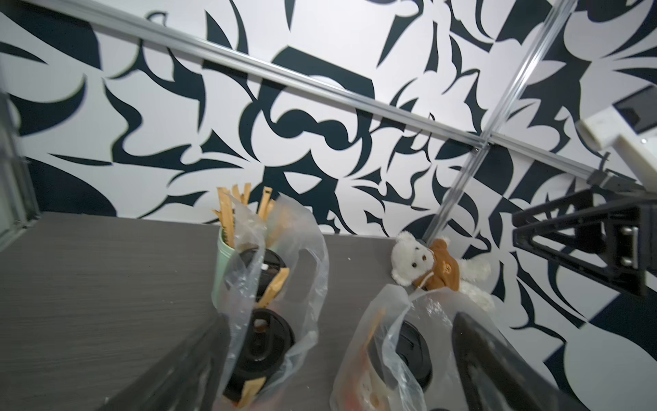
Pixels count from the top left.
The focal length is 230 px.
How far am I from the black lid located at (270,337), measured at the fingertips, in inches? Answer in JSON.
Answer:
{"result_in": 7}
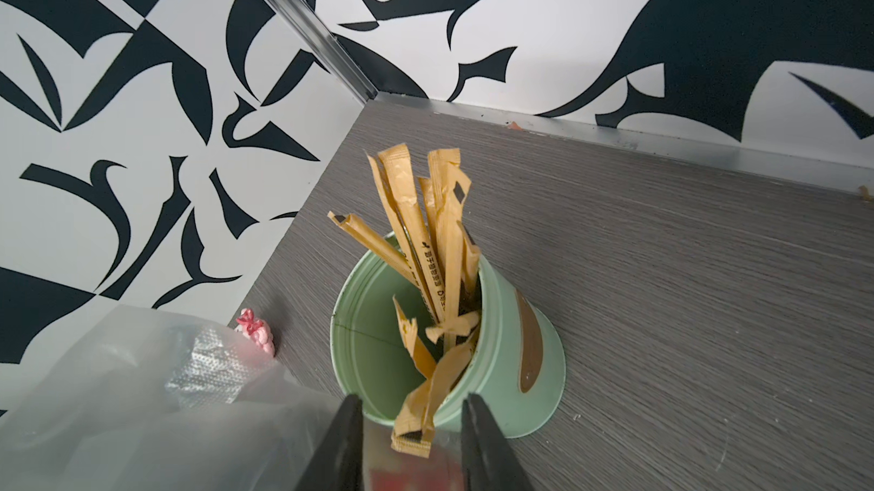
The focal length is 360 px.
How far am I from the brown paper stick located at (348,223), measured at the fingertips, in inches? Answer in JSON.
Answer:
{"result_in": 5}
